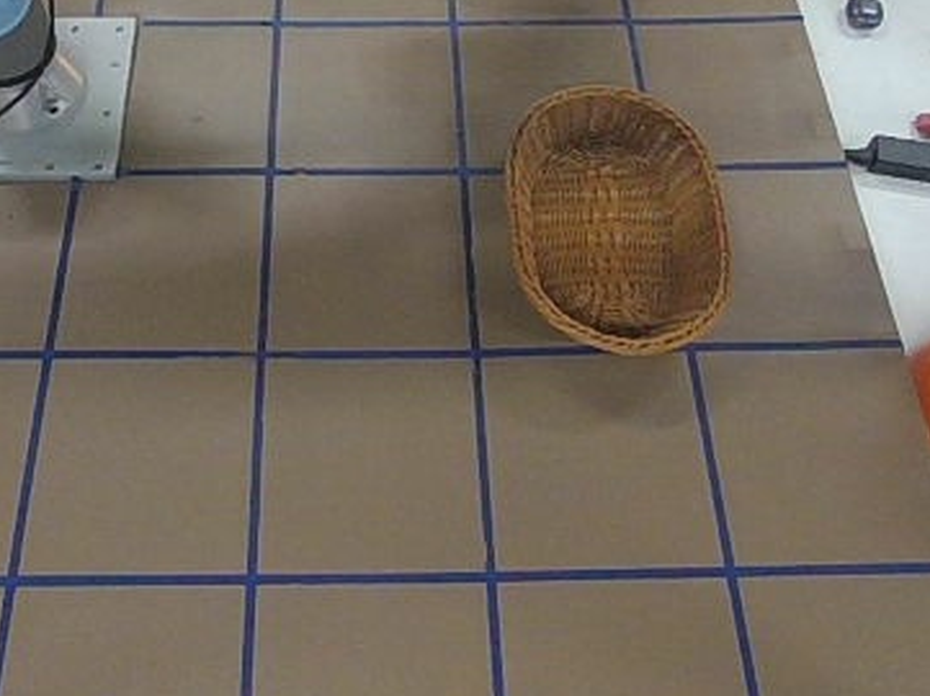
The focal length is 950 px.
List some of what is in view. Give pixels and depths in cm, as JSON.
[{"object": "wicker basket", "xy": [622, 243], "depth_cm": 111.1}, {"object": "black power adapter", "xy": [902, 155], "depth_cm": 125.7}, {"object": "dark round puck", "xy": [861, 11], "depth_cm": 138.7}]
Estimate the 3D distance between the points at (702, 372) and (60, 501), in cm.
70.1
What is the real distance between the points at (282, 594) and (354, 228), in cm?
42.0
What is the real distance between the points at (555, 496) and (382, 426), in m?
0.193
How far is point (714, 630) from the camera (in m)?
0.917
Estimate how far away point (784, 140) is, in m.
1.196
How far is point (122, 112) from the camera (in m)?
1.221
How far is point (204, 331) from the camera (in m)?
1.078
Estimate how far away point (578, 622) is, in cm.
92.2
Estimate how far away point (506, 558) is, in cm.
95.2
